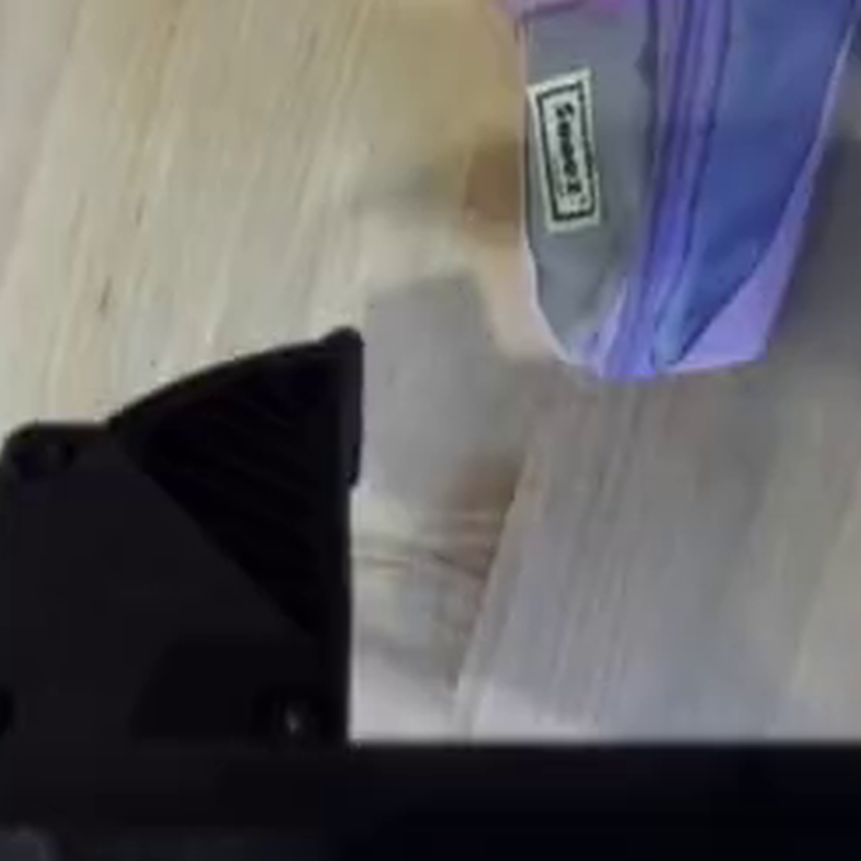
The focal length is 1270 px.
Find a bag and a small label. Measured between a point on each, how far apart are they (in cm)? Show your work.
Bag: at (691, 12), depth: about 28.9 cm
Small label: at (558, 96), depth: about 33.3 cm
Difference in the image plane: about 2.6 cm
Depth difference = 33.3 - 28.9 = 4.4 cm
Total distance = sqrt(difference in the image plane^2 + depth difference^2) = sqrt(2.6^2 + 4.4^2) = 5.1 cm
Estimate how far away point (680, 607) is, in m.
0.378
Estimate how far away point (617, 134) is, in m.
0.314
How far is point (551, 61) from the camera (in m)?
0.334
